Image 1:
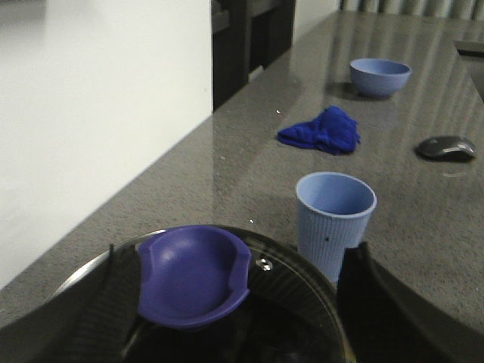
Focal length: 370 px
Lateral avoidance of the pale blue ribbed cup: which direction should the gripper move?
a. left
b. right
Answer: a
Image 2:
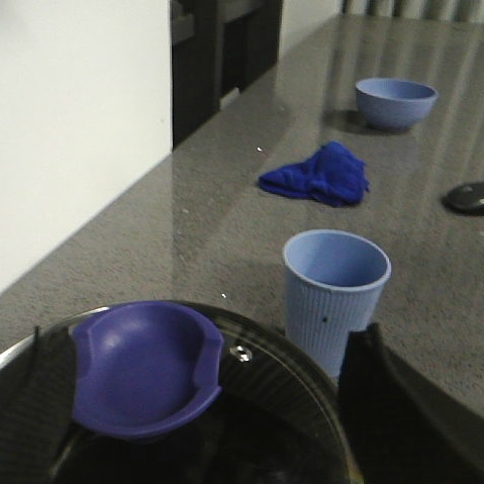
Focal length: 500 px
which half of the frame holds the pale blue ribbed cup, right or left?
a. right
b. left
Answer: a
